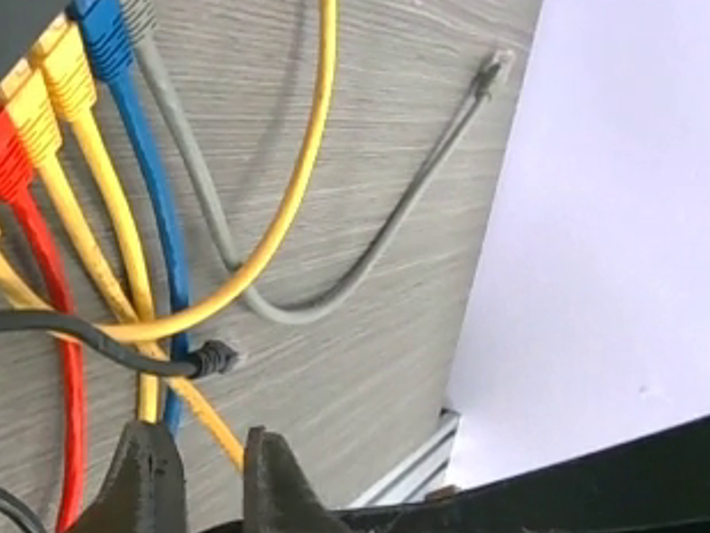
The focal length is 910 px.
For this image, determine the depth of the spot at pixel [155, 127]. Give it in inches. Digits only. 11
Q: distance between the spot at pixel [492, 515] and the spot at pixel [660, 426]? Give it in inches. Digits only. 22
If I'm looking through this camera, how far away is the spot at pixel [660, 426]? Give it in inches. Digits only. 27
If you stretched a string from the spot at pixel [155, 127] straight to the spot at pixel [187, 49], how long would it be? Give it in inches. Digits only. 1
